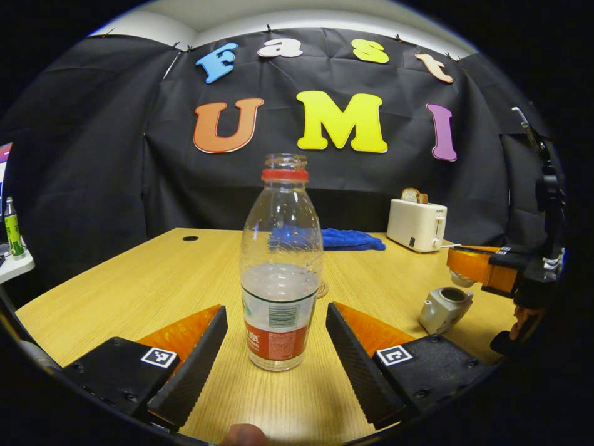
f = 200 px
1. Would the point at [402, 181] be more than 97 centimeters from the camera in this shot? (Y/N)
N
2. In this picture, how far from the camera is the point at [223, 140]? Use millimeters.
The camera is 672 millimeters from the point at [223, 140].
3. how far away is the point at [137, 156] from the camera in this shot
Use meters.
Somewhere near 0.583 meters.
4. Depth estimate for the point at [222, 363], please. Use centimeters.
About 14.6 centimeters.
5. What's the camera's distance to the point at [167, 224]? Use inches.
27.8 inches from the camera.
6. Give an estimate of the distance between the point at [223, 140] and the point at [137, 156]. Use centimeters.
roughly 38.3 centimeters
